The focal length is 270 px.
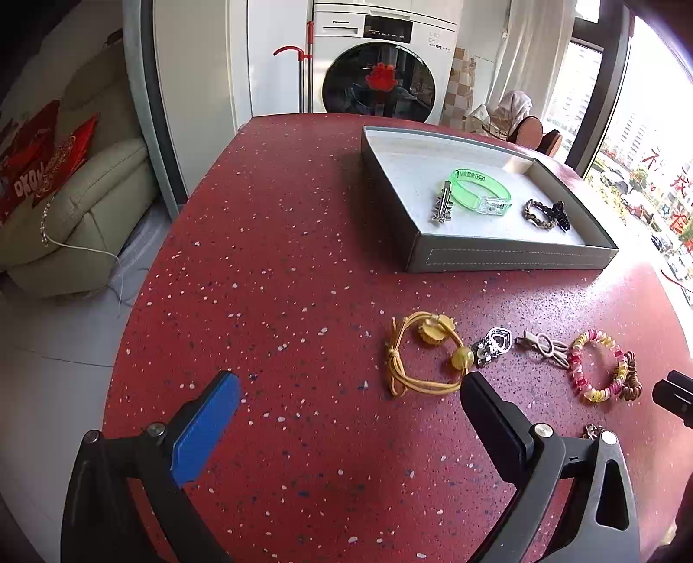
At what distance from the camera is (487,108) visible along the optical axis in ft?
2.531

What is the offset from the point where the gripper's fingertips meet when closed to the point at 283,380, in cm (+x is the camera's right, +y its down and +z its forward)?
(-3.5, 1.1, 0.6)

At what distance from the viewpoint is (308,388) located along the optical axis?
0.135 m

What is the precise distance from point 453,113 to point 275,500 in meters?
1.460

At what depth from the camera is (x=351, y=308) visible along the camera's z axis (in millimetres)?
167

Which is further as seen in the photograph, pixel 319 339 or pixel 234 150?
pixel 234 150

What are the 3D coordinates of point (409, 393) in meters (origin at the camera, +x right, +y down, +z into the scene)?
(0.033, 0.053, 0.136)

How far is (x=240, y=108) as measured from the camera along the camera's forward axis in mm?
735

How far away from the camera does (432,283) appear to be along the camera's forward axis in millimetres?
182

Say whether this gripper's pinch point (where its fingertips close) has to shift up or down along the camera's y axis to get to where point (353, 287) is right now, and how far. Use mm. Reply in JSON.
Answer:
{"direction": "up", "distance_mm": 41}

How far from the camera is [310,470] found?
11.0 cm

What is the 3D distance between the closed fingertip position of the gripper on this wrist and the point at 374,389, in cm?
2.1

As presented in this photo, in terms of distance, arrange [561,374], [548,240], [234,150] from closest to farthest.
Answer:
[561,374] < [548,240] < [234,150]

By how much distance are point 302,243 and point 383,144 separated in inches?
7.60

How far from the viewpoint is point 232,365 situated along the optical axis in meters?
0.140

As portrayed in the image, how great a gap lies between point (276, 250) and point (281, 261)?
0.013m

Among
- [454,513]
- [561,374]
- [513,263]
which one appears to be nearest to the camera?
[454,513]

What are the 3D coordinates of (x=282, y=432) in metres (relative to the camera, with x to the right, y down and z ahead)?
(-0.034, 0.069, 0.120)

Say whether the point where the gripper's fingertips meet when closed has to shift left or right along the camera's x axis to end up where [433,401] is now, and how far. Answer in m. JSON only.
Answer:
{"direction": "right", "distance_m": 0.046}

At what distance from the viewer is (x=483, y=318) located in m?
0.167

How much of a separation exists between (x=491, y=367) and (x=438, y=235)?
0.089m

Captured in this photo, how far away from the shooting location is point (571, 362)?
14.7 cm

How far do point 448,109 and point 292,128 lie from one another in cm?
108.1

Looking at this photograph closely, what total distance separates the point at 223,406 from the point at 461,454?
11.9 cm

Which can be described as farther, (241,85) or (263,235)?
(241,85)

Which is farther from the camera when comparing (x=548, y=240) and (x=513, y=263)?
(x=548, y=240)

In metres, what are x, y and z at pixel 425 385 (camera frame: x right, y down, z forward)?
(0.039, 0.046, 0.128)
